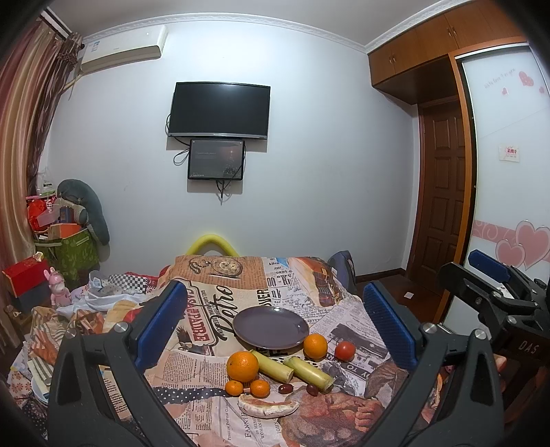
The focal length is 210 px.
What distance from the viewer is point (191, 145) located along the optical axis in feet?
4.34

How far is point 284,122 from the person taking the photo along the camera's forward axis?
153.8 centimetres

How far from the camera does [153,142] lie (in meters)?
1.31

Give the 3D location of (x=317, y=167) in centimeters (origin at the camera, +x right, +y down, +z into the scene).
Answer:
(34.1, -44.3, 167.6)

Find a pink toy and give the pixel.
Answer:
(59, 287)

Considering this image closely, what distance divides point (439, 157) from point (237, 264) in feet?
7.04

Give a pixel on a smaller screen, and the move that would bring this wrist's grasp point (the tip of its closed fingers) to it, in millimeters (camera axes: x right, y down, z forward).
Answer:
(216, 160), offset (-413, -462, 1256)

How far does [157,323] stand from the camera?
0.08m

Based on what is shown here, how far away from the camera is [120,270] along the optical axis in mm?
1384

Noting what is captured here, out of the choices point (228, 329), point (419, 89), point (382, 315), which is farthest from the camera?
point (419, 89)

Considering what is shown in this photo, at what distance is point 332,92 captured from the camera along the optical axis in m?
1.59

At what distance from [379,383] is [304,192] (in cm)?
149.1

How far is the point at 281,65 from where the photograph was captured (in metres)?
1.43

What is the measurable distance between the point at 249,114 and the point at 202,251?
1.08m

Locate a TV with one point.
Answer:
(219, 109)

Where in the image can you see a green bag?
(68, 250)

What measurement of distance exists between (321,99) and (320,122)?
0.22m

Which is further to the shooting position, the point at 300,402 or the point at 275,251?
the point at 275,251

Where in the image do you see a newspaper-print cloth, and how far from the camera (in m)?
(219, 298), 0.634 m

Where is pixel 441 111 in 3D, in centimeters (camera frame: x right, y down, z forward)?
(171.3, -114.4, 145.9)

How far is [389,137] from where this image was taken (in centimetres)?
182.2

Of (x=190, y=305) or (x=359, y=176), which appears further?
(x=359, y=176)
